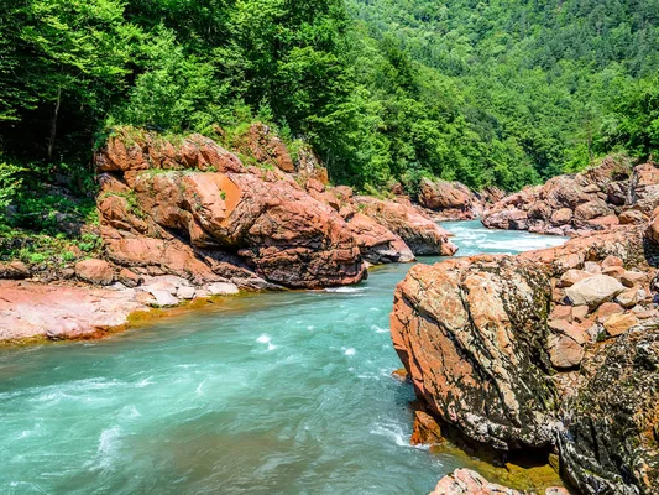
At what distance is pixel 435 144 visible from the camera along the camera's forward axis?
58.7 meters

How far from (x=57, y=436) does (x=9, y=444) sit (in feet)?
2.58

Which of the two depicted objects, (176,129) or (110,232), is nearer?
(110,232)

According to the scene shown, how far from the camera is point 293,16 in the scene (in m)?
32.0

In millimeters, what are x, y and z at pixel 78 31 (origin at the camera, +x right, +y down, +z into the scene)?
(-11688, -10044, 20317)

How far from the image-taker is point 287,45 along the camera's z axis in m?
31.6

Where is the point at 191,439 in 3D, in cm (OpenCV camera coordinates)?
(-267, 370, 847)

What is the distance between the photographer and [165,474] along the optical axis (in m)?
7.47

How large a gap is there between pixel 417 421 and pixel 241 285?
12.5m

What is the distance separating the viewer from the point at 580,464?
602cm

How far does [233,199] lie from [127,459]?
12.7 m

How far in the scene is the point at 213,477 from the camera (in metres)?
7.42

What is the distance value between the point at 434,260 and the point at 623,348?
76.0ft

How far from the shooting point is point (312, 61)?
30490 millimetres

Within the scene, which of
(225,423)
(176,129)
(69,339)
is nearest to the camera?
(225,423)

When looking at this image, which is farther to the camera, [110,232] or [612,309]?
[110,232]

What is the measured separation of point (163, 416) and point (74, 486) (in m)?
2.31

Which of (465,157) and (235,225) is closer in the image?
(235,225)

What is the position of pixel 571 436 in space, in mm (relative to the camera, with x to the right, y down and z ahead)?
(3360, 2618, 6307)

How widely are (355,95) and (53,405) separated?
111ft

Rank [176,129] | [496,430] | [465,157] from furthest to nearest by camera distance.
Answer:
[465,157] → [176,129] → [496,430]

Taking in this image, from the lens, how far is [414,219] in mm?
32173

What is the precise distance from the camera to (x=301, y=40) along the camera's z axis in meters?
31.3
